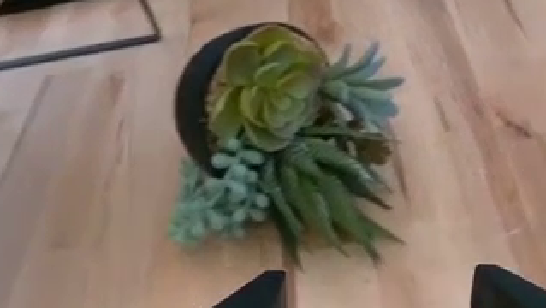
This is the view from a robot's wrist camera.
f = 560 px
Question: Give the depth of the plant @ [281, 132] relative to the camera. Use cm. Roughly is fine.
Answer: 30 centimeters from the camera.

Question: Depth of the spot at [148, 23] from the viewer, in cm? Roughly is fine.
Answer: It's roughly 55 centimeters from the lens.

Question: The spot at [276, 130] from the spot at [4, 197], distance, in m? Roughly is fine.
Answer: They're about 0.23 meters apart.

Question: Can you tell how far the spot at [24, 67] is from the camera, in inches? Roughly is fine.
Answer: 21 inches, roughly.

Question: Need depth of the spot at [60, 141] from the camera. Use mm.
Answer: It's about 447 millimeters away.

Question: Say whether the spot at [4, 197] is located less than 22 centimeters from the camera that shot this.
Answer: nope

